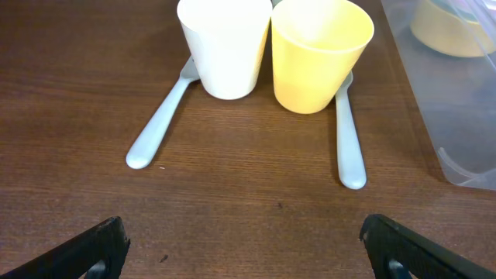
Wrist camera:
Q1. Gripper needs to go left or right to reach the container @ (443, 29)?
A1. right

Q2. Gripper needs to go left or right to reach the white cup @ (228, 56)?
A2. left

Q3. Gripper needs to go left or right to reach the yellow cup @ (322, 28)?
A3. right

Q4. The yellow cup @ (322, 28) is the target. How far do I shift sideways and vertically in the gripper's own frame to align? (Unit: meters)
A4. right: 0.066, up: 0.064

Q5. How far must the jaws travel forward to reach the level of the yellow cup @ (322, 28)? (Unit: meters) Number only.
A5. 0.174

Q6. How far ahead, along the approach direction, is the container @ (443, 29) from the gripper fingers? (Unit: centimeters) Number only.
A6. 22.4

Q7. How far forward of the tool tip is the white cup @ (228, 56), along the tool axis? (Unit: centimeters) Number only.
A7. 13.9

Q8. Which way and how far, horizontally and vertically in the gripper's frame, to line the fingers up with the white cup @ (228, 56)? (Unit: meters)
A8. left: 0.016, up: 0.044

